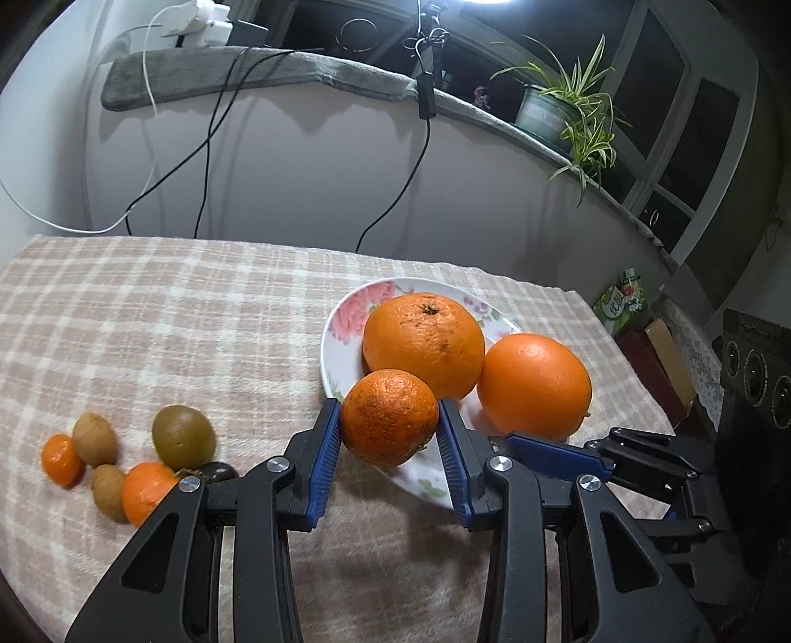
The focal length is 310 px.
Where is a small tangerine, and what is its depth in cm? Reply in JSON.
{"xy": [389, 418], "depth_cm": 10.0}
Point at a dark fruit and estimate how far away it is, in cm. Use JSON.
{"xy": [220, 473], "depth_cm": 10.6}
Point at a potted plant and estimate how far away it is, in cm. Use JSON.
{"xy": [569, 114], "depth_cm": 37.5}
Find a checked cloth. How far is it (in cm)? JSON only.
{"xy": [173, 307], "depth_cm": 17.7}
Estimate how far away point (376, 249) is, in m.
0.488
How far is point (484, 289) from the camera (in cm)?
34.0
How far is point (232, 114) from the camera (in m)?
0.273
